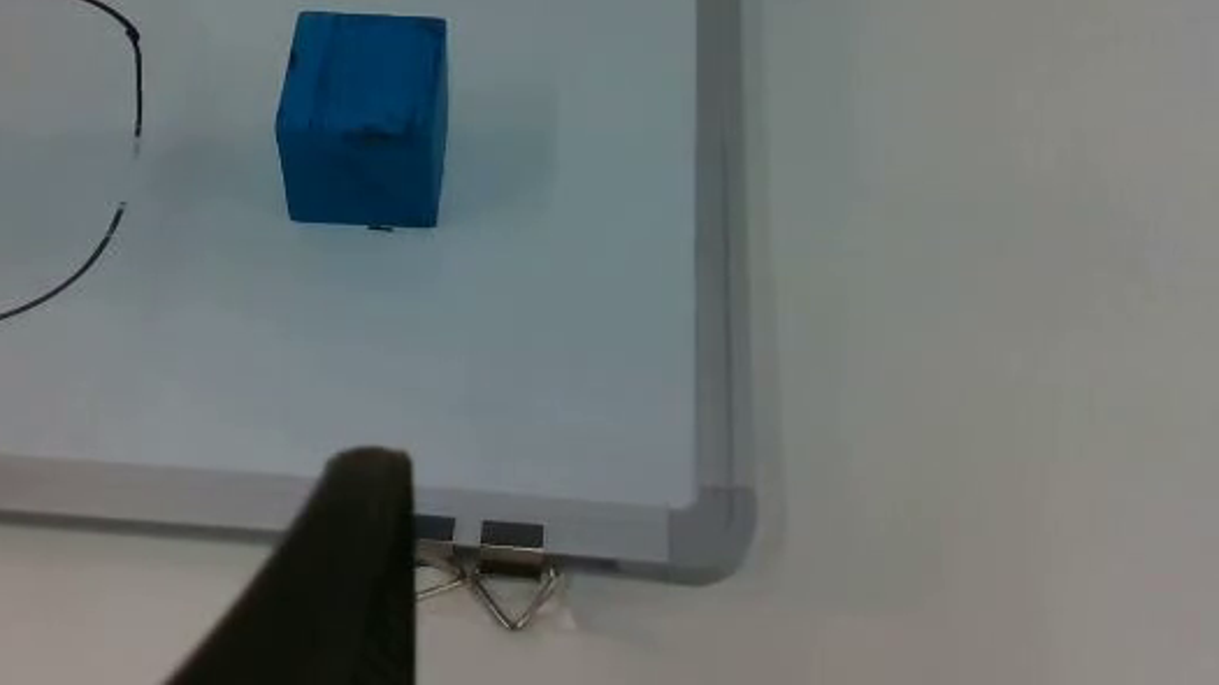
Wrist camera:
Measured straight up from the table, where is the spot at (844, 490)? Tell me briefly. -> Measured up from the table, the spot at (844, 490) is at 0.0 centimeters.
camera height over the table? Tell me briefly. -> The lens's height over the table is 37.4 centimeters.
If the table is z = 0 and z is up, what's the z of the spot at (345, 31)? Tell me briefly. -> The spot at (345, 31) is 5.7 centimeters above the table.
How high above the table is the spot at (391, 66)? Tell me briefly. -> Measured up from the table, the spot at (391, 66) is at 5.7 centimeters.
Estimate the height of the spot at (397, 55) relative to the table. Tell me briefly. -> The spot at (397, 55) is 5.6 centimeters above the table.
